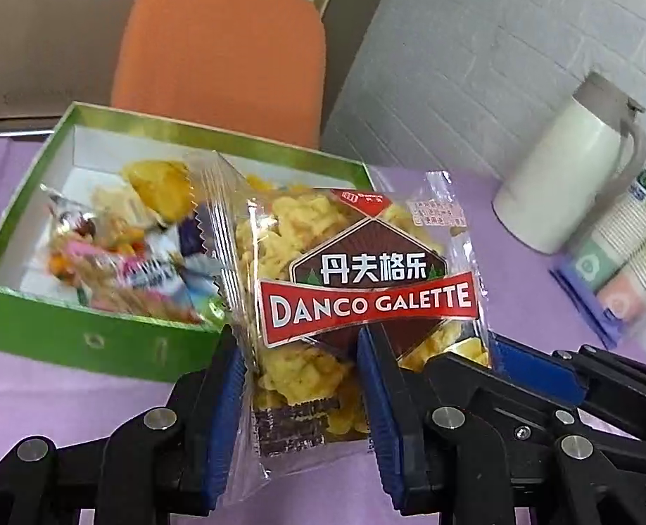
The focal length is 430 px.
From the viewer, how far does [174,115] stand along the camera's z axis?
2.038ft

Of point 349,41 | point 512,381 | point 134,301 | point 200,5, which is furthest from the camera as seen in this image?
point 349,41

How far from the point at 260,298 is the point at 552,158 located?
0.532 meters

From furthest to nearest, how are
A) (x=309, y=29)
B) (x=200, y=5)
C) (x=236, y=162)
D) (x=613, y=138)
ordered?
1. (x=309, y=29)
2. (x=200, y=5)
3. (x=613, y=138)
4. (x=236, y=162)

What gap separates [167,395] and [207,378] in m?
0.180

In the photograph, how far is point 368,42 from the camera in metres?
1.026

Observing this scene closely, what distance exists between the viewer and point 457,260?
0.149 meters

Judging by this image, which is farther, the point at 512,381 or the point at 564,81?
the point at 564,81

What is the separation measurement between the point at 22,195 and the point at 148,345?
13.2 centimetres

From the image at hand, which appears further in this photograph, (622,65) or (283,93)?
(283,93)

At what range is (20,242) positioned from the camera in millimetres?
236

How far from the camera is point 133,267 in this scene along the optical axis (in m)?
0.237

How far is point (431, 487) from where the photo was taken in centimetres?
6.8

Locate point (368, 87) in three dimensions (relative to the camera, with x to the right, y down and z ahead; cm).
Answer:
(11.9, -44.4, 104.2)

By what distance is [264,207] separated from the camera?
0.409 ft

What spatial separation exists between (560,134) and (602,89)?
0.086 m

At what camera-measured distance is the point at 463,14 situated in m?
0.749

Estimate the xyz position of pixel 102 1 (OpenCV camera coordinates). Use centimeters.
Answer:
(-36.1, -42.1, 54.9)

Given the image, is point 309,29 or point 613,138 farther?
point 309,29

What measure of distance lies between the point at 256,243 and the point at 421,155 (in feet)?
2.760

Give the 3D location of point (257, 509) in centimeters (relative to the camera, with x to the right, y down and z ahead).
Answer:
(-3.6, 14.4, 22.1)

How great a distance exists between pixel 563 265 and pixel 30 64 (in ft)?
2.927

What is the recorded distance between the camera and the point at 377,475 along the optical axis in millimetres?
263
